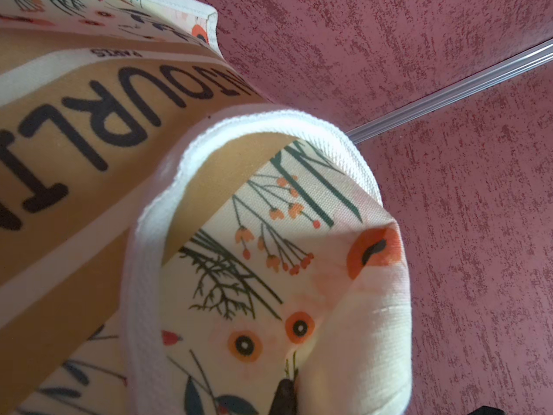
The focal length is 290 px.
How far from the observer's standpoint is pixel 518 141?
701 millimetres

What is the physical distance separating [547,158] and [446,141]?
9.04 inches

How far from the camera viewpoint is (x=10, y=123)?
106mm

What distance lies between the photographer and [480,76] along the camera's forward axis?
0.730 m

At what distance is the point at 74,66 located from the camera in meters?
0.124

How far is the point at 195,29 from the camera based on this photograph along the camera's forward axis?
23.5cm

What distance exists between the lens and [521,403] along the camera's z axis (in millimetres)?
647

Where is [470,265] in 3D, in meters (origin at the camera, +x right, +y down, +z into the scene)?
(0.519, 0.146, 0.734)

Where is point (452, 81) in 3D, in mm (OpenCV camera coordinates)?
(460, -306, 747)

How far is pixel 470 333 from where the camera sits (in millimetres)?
718

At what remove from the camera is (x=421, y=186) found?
81.6cm

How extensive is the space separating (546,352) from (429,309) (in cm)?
26.7

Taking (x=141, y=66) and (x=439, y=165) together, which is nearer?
(x=141, y=66)

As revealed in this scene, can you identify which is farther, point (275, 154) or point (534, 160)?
point (534, 160)

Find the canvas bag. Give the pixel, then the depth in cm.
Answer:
(22, 170), 10.1 cm

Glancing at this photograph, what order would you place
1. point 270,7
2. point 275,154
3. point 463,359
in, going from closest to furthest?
1. point 275,154
2. point 270,7
3. point 463,359

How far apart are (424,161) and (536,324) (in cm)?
47.5

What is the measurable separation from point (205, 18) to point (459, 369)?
2.979 feet
